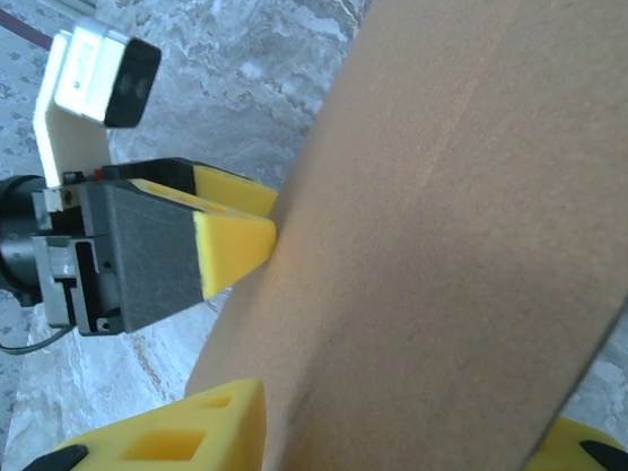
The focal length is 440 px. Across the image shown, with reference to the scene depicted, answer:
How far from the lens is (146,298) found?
0.17m

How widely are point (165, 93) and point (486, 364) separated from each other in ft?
1.54

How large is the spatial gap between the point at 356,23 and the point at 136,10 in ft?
1.36

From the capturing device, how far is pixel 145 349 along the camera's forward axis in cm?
39.4

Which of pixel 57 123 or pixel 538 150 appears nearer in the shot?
pixel 538 150

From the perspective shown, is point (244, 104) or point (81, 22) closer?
point (81, 22)

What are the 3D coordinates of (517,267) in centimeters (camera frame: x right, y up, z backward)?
(2.9, -0.4, -6.2)

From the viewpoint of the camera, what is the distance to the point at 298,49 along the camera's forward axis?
321 mm

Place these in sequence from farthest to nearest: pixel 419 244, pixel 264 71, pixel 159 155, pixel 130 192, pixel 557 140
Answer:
pixel 159 155
pixel 264 71
pixel 130 192
pixel 419 244
pixel 557 140

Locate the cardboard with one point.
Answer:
(472, 184)

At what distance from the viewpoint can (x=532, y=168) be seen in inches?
2.59

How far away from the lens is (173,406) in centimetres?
7.8

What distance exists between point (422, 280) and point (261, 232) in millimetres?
110

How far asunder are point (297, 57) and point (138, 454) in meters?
0.30

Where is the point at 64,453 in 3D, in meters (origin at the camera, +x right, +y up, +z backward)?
(-0.036, -0.031, -0.064)

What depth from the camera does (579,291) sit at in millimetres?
51

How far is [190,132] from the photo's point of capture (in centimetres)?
40.9

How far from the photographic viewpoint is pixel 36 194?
18.3 cm
